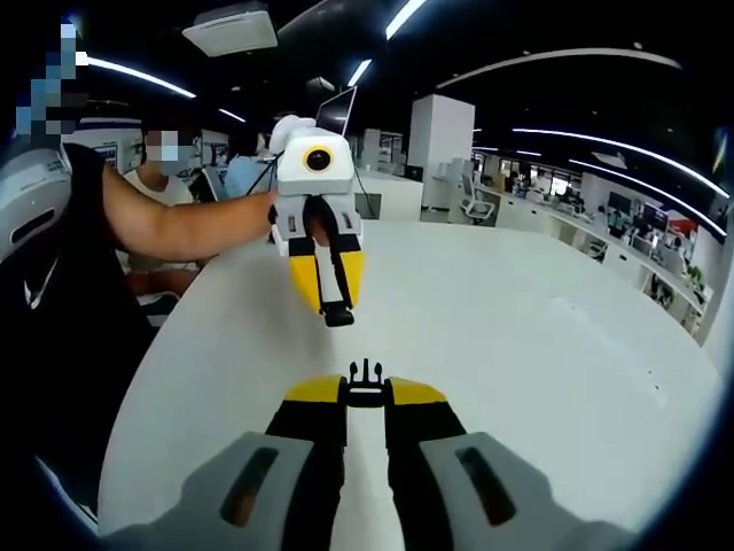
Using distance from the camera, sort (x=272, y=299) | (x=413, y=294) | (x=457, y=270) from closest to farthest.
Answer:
1. (x=272, y=299)
2. (x=413, y=294)
3. (x=457, y=270)

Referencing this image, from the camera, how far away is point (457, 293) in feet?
1.10

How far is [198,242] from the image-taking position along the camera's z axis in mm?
308

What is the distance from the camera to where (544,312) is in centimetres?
29.2

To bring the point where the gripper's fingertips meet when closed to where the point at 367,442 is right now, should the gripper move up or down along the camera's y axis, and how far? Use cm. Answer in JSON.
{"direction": "down", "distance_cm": 6.2}

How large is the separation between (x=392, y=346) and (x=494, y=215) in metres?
3.26

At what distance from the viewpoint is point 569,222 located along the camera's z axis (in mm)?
1784

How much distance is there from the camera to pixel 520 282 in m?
0.38

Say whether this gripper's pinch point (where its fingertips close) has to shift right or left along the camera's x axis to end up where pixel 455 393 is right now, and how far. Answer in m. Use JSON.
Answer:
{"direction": "right", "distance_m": 0.065}

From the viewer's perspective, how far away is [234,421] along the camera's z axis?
0.14m

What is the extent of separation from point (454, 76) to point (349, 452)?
462.0cm

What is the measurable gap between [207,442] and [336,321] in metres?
0.14

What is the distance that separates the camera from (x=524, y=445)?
0.12 metres

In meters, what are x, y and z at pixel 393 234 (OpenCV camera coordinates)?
(0.065, -0.094, 0.567)

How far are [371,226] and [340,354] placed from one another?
0.44 m

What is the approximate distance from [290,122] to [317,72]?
15.248 ft

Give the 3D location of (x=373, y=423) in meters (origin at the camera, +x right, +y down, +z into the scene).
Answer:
(0.005, 0.110, 0.155)

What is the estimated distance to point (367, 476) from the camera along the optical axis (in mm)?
116

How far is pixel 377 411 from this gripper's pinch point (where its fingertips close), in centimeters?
6.2

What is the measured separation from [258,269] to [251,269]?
12 millimetres

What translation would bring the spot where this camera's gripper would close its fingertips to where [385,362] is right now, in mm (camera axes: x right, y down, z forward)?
(7, 26, 87)

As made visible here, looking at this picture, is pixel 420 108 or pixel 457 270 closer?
pixel 457 270

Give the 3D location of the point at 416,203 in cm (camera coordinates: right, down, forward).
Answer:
(45.0, -63.0, 206.7)

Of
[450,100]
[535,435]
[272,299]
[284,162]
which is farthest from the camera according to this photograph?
[450,100]

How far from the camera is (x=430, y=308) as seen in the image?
11.72 inches

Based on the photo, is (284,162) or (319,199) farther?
(319,199)

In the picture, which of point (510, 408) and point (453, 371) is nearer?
point (510, 408)
